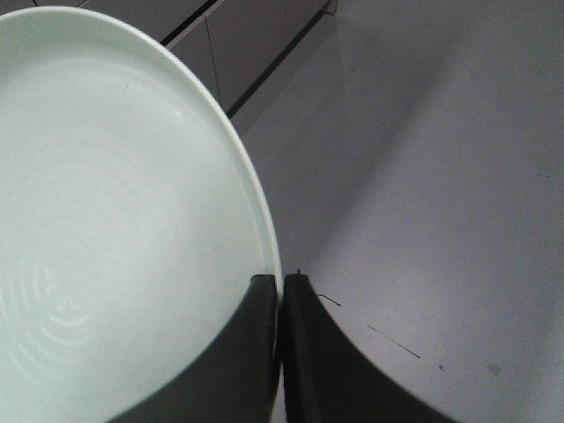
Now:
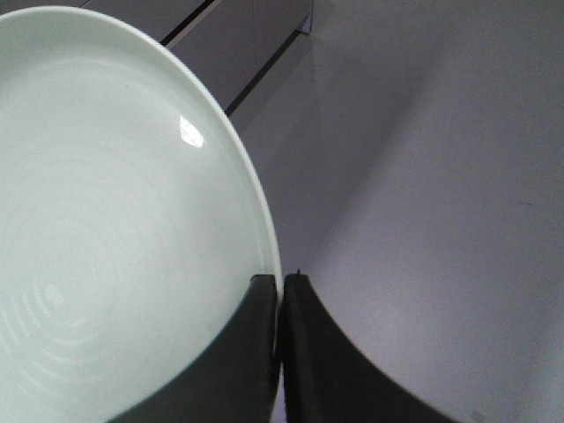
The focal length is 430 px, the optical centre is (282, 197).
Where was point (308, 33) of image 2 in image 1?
[333, 13]
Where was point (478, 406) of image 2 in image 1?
[493, 357]
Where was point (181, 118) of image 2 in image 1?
moved
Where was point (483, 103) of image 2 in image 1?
[502, 82]
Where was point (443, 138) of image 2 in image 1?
[463, 114]
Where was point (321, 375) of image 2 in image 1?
on the gripper
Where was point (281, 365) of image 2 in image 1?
on the gripper
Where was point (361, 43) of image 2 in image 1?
[385, 24]
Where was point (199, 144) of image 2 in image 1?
moved
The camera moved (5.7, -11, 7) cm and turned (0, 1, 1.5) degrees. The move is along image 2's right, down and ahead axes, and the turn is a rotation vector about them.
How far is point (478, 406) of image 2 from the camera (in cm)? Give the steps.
Same point in image 1: (493, 357)
Lens distortion: small
With the camera's turn undone = (493, 357) rotated by (0, -1, -1.5) degrees = (488, 350)
Parallax in y = 350 - 406 = -56 px
Pixels from centre = 350 - 197 = 153 px
Depth = (focal length · move down - pixels from centre · move ahead) / parallax = (430 · (-11) - 153 · 7) / (-56) = (-4730 - 1071) / (-56) = -5801 / (-56) = 103.6 cm
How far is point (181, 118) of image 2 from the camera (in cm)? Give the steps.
Same point in image 1: it moved, so can't triangulate
Estimated depth ≈ 14.4 cm
